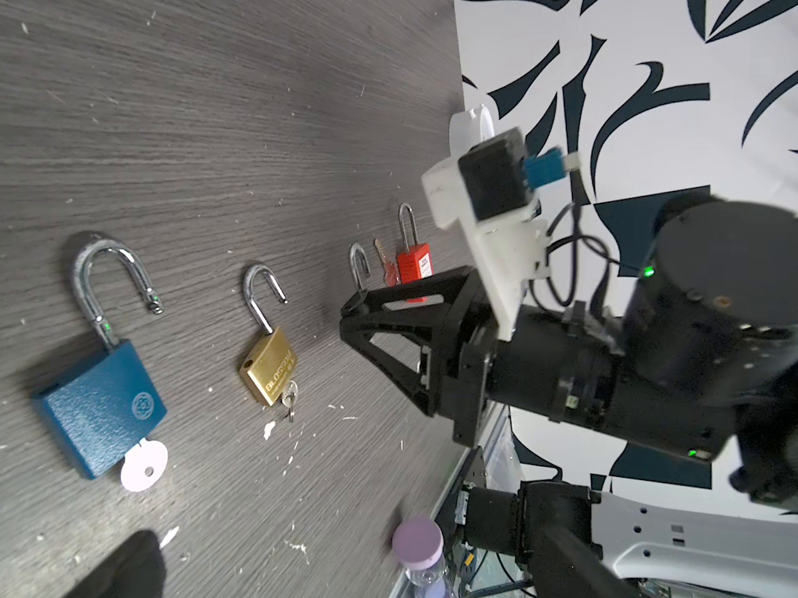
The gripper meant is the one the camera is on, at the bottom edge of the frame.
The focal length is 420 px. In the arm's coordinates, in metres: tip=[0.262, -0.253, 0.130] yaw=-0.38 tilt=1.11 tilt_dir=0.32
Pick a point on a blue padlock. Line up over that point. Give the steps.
Blue padlock: at (102, 409)
Going straight down, the gripper lands at: (76, 491)
Offset right in the picture ≈ -0.001 m
Offset up in the picture ≈ 0.029 m
Picture right, in the arm's axes = (cos(yaw), sin(yaw)) = (cos(-0.38), sin(-0.38)) = (0.929, -0.371)
Picture up, in the arm's axes = (-sin(yaw), cos(yaw)) = (0.371, 0.929)
Move = offset right × picture right + offset up × picture up = -0.001 × (0.929, -0.371) + 0.029 × (0.371, 0.929) = (0.010, 0.027) m
Goal = tip + move = (0.262, -0.253) + (0.010, 0.027) = (0.272, -0.226) m
Distance to move = √(0.010² + 0.027²) = 0.029 m
Lined up before moving (within 0.02 m)? 0.029 ≥ 0.02, so no
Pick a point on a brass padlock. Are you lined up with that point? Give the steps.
Brass padlock: at (269, 366)
Going straight down, the gripper lands at: (76, 491)
Offset right in the picture ≈ 0.091 m
Offset up in the picture ≈ 0.046 m
Picture right, in the arm's axes = (cos(yaw), sin(yaw)) = (cos(-0.38), sin(-0.38)) = (0.929, -0.371)
Picture up, in the arm's axes = (-sin(yaw), cos(yaw)) = (0.371, 0.929)
Move = offset right × picture right + offset up × picture up = 0.091 × (0.929, -0.371) + 0.046 × (0.371, 0.929) = (0.102, 0.009) m
Goal = tip + move = (0.262, -0.253) + (0.102, 0.009) = (0.364, -0.244) m
Distance to move = √(0.102² + 0.009²) = 0.102 m
Lined up (within 0.02 m)? 0.102 ≥ 0.02, so no
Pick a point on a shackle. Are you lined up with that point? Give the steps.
Shackle: at (102, 246)
Going straight down, the gripper lands at: (76, 491)
Offset right in the picture ≈ -0.003 m
Offset up in the picture ≈ 0.087 m
Picture right, in the arm's axes = (cos(yaw), sin(yaw)) = (cos(-0.38), sin(-0.38)) = (0.929, -0.371)
Picture up, in the arm's axes = (-sin(yaw), cos(yaw)) = (0.371, 0.929)
Move = offset right × picture right + offset up × picture up = -0.003 × (0.929, -0.371) + 0.087 × (0.371, 0.929) = (0.029, 0.082) m
Goal = tip + move = (0.262, -0.253) + (0.029, 0.082) = (0.291, -0.171) m
Distance to move = √(0.029² + 0.082²) = 0.087 m
Lined up (within 0.02 m)? 0.087 ≥ 0.02, so no
